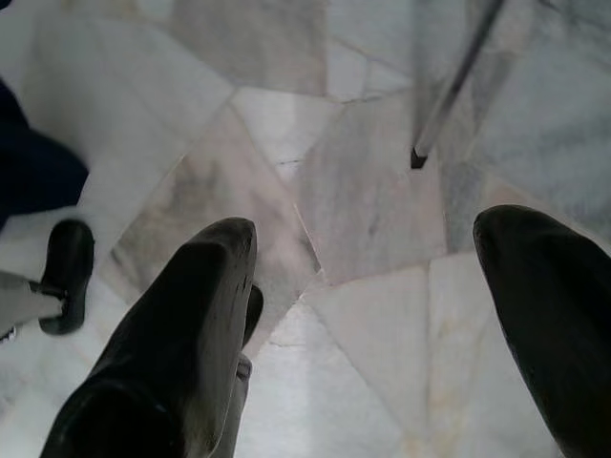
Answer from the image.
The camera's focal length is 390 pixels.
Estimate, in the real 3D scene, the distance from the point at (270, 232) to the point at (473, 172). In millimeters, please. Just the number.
369
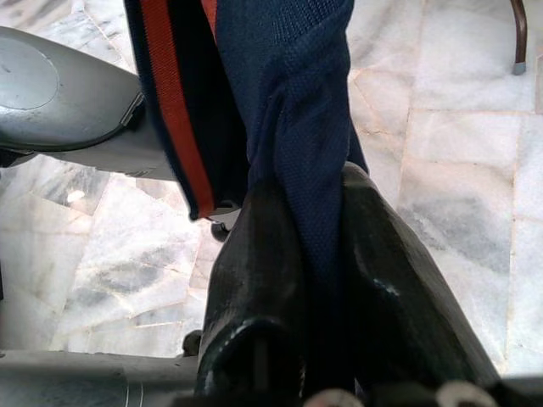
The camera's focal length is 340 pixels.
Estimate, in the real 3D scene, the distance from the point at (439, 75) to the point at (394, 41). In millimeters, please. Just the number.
148
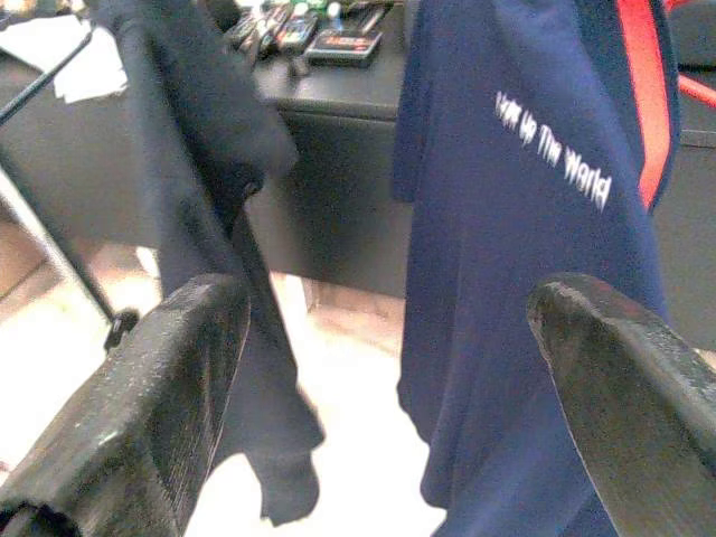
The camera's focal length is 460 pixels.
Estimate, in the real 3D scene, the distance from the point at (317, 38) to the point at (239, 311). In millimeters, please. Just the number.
598
